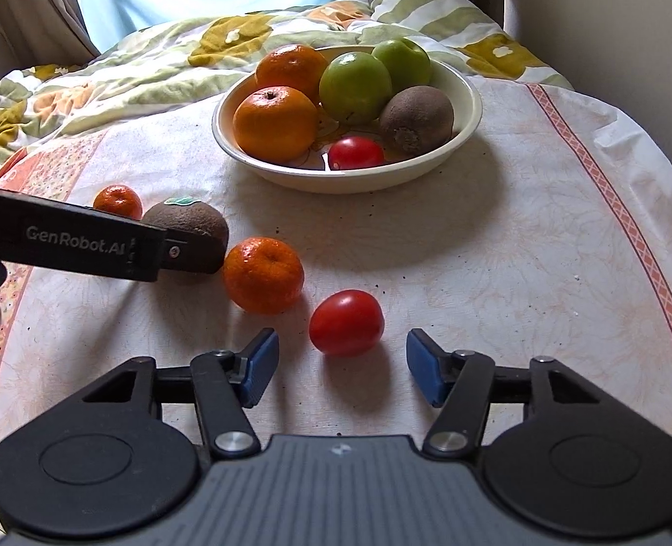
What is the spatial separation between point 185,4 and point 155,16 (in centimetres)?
15.1

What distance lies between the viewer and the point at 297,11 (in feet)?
3.32

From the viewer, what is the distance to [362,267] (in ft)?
0.65

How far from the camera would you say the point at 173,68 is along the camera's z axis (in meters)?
0.80

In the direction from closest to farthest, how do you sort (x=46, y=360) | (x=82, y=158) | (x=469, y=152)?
(x=46, y=360)
(x=469, y=152)
(x=82, y=158)

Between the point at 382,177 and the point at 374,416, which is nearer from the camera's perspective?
the point at 374,416

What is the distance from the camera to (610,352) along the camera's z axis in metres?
0.15

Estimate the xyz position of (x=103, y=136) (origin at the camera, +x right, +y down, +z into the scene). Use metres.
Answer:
(-0.263, -0.148, 0.326)

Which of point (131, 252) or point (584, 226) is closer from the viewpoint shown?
point (131, 252)

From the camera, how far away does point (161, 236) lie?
0.377ft

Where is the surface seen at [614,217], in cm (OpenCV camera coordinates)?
(20.0, -3.6, 20.2)

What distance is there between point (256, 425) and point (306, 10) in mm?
1257

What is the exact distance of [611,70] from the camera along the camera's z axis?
61.6 cm

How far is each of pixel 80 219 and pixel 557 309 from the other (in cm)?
21.7

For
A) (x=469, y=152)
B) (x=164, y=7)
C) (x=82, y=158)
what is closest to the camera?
(x=469, y=152)

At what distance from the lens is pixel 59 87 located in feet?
2.78

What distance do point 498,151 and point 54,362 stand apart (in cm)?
34.7

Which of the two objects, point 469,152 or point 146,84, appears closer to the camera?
point 469,152

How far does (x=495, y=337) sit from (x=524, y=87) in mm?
269

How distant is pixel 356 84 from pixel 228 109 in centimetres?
10.3

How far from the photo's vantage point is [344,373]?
16.7cm

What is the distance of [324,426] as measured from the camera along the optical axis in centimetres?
15.3

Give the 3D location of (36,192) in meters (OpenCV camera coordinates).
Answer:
(-0.324, -0.080, 0.287)
